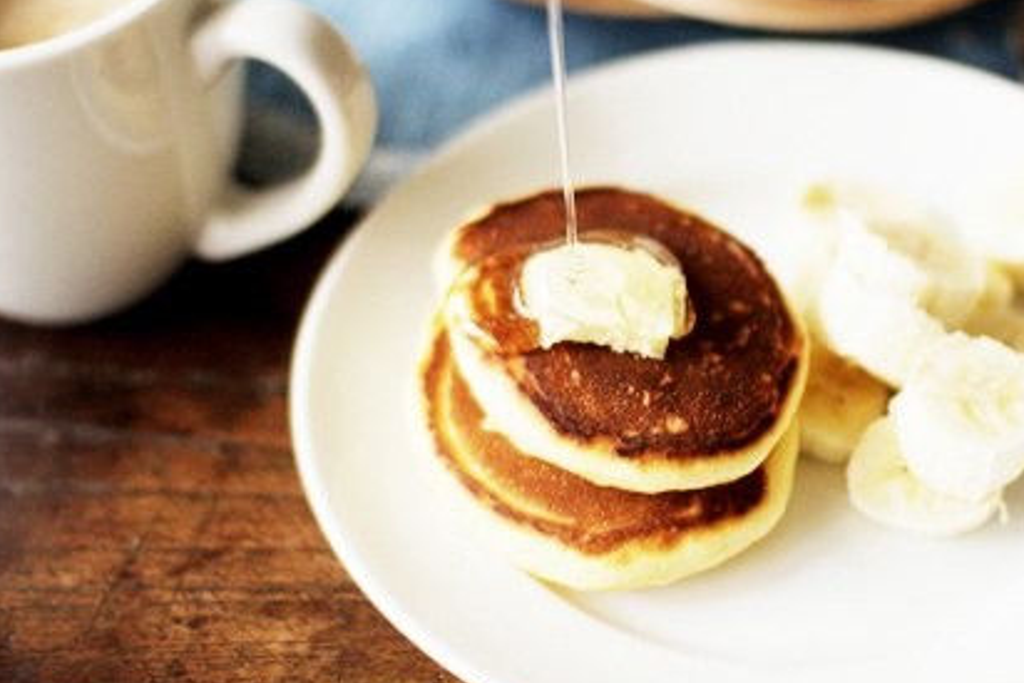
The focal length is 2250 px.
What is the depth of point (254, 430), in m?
0.542
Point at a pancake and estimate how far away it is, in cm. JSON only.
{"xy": [592, 512], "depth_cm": 48.9}
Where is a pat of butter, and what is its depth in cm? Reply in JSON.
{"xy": [605, 296], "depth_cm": 49.8}
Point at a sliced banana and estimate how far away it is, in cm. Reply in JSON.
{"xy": [973, 416], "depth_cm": 49.8}
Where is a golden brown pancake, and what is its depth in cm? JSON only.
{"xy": [622, 388], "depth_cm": 49.2}
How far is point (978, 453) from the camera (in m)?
0.492
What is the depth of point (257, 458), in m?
0.536
